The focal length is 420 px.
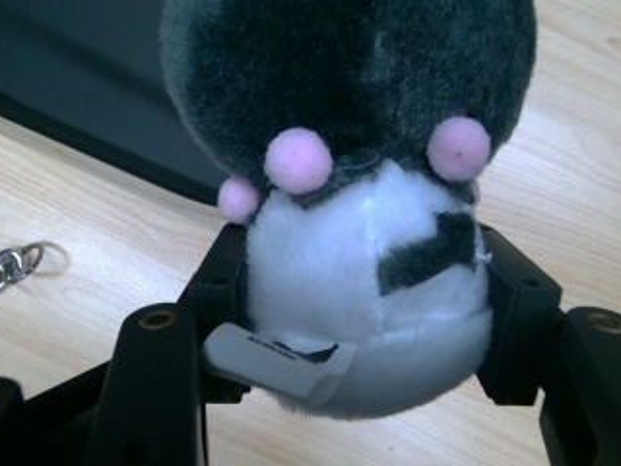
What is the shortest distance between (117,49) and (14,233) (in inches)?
5.42

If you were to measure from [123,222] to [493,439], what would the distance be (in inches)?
10.98

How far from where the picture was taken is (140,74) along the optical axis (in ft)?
0.889

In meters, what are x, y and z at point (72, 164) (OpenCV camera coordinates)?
(-0.154, -0.045, 0.276)

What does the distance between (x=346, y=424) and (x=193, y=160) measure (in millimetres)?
197

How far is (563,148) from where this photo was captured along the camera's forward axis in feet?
0.867

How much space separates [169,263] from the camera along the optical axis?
0.902 ft

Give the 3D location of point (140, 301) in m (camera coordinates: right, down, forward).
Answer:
(-0.110, 0.045, 0.276)

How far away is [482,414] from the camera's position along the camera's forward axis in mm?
270

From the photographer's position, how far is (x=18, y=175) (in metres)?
0.278

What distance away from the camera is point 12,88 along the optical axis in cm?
27.5

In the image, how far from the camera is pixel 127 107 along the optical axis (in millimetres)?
272

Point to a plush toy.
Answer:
(356, 195)

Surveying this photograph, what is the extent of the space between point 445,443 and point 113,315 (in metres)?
0.232

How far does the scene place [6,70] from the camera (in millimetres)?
275
